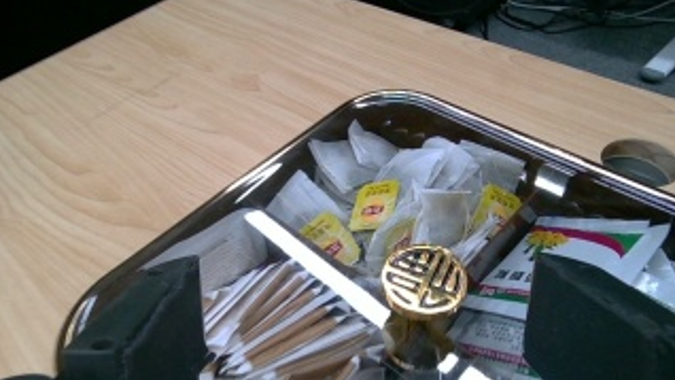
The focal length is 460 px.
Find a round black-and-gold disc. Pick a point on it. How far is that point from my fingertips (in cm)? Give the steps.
Where the fingertips would meet: at (362, 283), depth: about 11.2 cm
Round black-and-gold disc: at (421, 277), depth: about 18.1 cm
Forward = object depth - fingertip depth = 18.1 - 11.2 = 6.9 cm
Right of the fingertips: about 2.9 cm
Down from the fingertips: about 0.2 cm
Distance = sqrt(forward^2 + right^2 + down^2) = sqrt(6.9^2 + 2.9^2 + 0.2^2) = 7.5 cm
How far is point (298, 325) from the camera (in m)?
0.215
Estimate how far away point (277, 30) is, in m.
0.493
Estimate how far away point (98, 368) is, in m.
0.064
